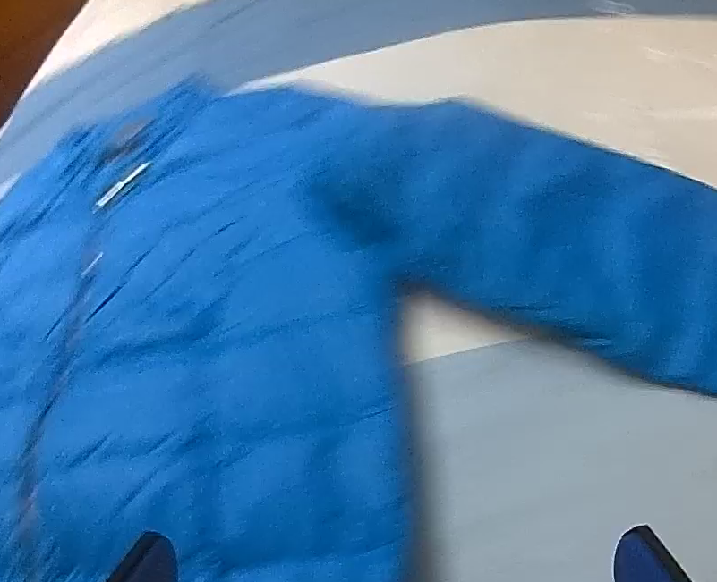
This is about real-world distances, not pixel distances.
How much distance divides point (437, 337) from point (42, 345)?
25.0 centimetres

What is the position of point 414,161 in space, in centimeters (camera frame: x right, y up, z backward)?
(3.1, 7.4, -30.2)

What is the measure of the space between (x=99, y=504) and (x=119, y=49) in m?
0.601

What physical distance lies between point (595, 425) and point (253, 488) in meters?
0.153

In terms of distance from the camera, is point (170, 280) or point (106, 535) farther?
point (170, 280)

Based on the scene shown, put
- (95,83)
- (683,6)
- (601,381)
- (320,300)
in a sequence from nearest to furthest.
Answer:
(601,381)
(320,300)
(683,6)
(95,83)

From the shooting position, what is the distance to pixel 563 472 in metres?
0.208

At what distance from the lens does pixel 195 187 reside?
357 mm

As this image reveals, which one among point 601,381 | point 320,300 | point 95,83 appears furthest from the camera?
point 95,83

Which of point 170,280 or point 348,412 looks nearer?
point 348,412

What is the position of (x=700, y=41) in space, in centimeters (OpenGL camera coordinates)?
(28.3, 22.6, -36.4)

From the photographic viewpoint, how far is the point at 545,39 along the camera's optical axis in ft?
1.298

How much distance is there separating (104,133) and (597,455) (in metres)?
0.480

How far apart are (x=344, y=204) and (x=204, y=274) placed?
89mm

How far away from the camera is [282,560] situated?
0.201 metres

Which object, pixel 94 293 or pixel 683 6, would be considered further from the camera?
pixel 683 6

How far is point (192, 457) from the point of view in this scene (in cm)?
24.0

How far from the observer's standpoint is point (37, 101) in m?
0.619

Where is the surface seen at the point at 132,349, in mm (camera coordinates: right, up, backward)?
(-129, -30, -289)

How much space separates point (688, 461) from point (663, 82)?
284 millimetres

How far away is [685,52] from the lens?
1.173 feet

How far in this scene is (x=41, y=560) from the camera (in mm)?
228

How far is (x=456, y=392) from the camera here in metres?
0.243
